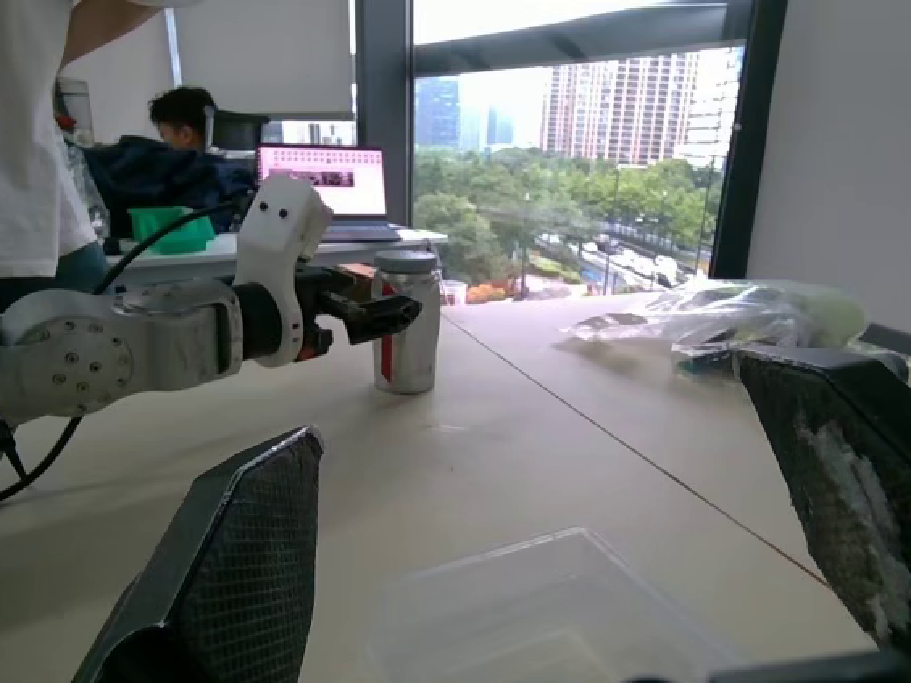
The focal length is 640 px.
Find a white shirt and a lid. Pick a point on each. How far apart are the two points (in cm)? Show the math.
White shirt: at (23, 213), depth ≈ 89.9 cm
Lid: at (397, 261), depth ≈ 46.8 cm
Difference in the image plane ≈ 60.9 cm
Depth difference = 89.9 - 46.8 = 43.1 cm
Total distance = √(difference in the image plane² + depth difference²) = √(60.9² + 43.1²) = 74.6 cm
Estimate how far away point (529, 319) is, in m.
0.739
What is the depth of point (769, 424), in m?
0.092
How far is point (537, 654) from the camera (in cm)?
24.8
